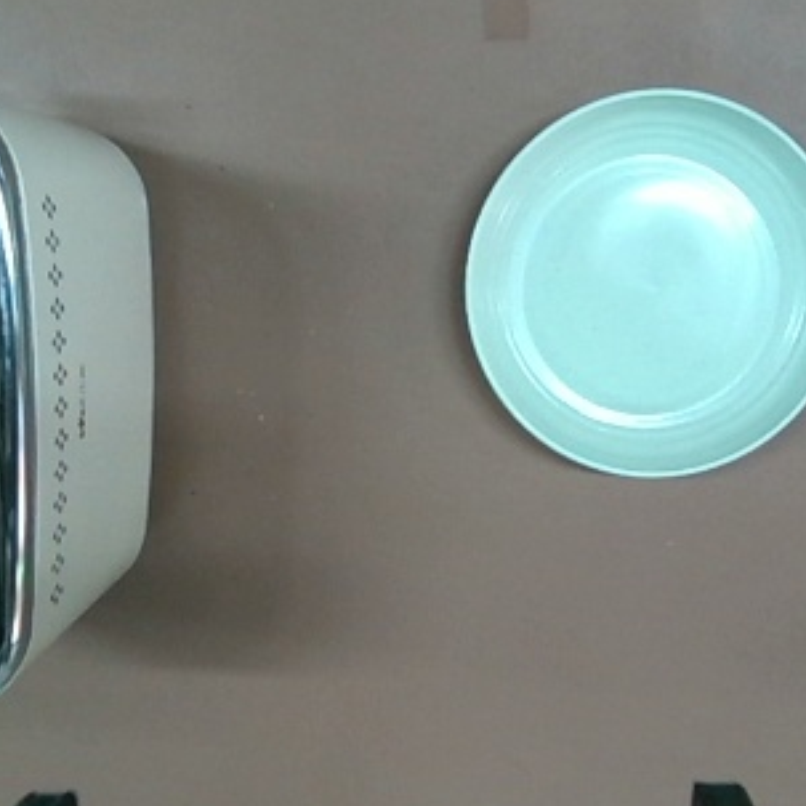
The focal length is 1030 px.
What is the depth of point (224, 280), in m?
0.553
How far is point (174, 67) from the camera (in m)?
0.536
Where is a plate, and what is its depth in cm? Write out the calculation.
Position in the image: (658, 256)
Endpoints: (658, 91), (658, 474)
Apparent size = 474 - 91 = 383 px
Real size ≈ 19.9 cm
Depth = focal length · real size / apparent size = 1030 · 19.9 / 383 = 53.5 cm
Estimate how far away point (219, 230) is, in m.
0.549
